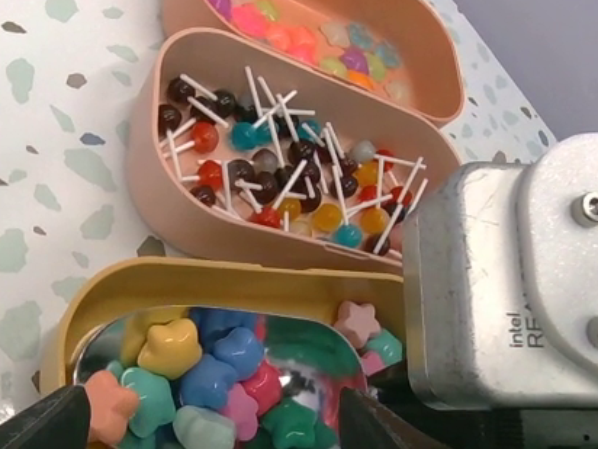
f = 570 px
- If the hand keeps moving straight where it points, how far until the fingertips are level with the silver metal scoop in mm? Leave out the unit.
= 63
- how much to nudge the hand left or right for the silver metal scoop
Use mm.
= right: 40
